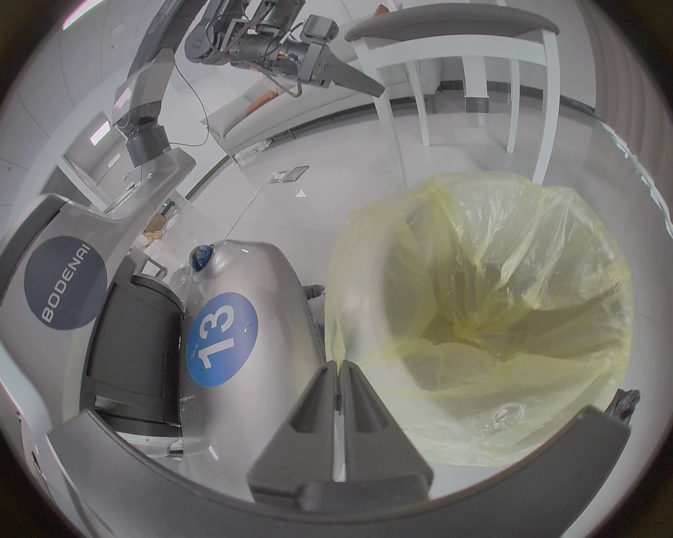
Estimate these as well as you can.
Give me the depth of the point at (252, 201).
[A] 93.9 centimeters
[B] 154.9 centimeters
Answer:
A
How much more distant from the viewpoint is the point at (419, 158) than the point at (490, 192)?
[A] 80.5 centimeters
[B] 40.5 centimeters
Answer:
B
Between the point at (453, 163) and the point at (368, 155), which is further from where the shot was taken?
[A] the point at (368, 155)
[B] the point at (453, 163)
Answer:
A
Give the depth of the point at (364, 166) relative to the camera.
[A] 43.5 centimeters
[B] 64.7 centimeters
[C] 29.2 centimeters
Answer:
B
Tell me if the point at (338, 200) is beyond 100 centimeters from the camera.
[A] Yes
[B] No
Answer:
B
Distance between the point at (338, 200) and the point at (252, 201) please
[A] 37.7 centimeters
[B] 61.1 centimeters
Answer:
B
